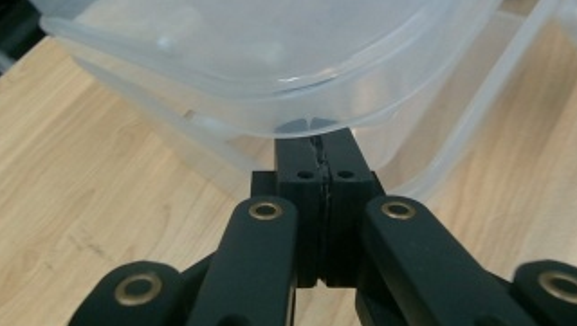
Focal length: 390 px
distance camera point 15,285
24.1 centimetres
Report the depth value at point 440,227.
7.4 centimetres
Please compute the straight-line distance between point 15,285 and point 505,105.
32.1 centimetres
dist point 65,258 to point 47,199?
5.3 centimetres
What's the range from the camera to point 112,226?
24.9 centimetres
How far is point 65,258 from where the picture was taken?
24.3 centimetres
